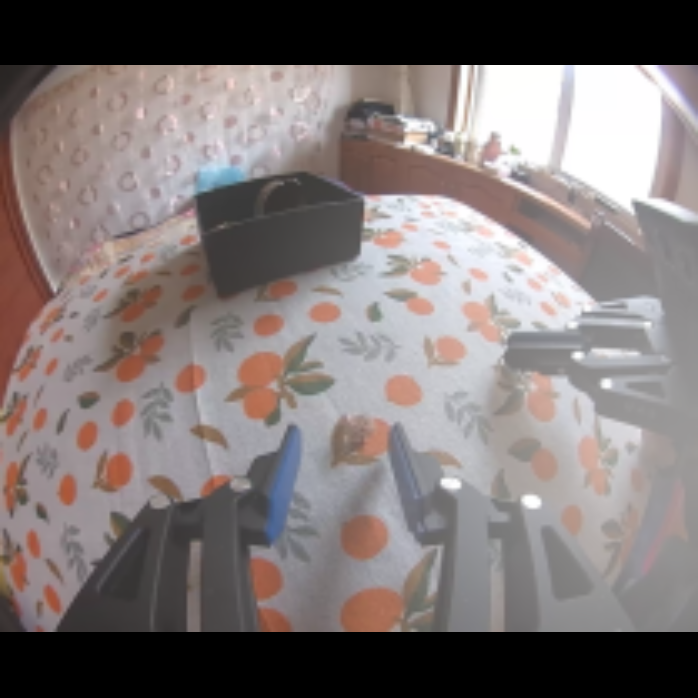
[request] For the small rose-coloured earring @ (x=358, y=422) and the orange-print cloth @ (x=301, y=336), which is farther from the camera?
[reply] orange-print cloth
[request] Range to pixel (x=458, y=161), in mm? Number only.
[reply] 1173
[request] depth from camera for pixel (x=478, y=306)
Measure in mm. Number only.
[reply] 207
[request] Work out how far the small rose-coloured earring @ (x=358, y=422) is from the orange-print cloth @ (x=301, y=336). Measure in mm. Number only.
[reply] 72
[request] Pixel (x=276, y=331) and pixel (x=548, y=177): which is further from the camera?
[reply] pixel (x=548, y=177)
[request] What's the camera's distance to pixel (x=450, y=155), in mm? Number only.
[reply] 1351
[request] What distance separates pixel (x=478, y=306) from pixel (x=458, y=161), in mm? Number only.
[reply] 1466
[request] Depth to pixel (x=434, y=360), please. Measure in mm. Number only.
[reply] 166
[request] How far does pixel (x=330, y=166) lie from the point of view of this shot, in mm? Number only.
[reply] 1899
